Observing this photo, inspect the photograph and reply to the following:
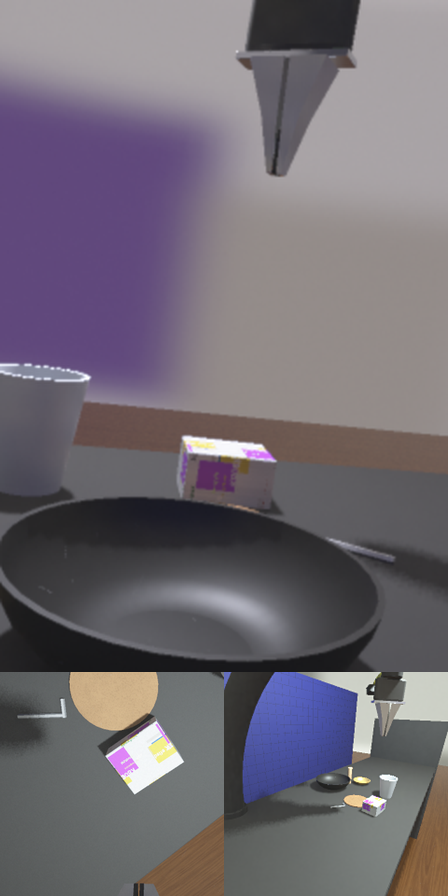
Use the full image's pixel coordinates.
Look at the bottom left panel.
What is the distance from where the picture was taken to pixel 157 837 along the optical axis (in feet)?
1.41

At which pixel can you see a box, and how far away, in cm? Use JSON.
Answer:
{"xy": [144, 755], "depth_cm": 35.2}

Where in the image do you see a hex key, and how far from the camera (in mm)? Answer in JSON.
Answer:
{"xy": [47, 714], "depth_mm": 381}

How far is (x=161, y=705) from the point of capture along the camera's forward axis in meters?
0.37

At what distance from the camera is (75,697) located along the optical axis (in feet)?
1.22

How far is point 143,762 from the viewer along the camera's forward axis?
355 mm

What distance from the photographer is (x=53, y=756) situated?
403 mm

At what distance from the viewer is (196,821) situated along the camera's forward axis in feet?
1.37

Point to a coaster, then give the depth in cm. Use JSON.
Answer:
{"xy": [114, 684], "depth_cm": 36.3}

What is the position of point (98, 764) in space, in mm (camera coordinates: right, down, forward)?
(-16, -25, 401)

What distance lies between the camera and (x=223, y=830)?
1152mm

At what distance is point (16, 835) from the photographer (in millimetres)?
445

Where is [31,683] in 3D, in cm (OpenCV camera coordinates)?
(-9.0, -11.6, 37.5)
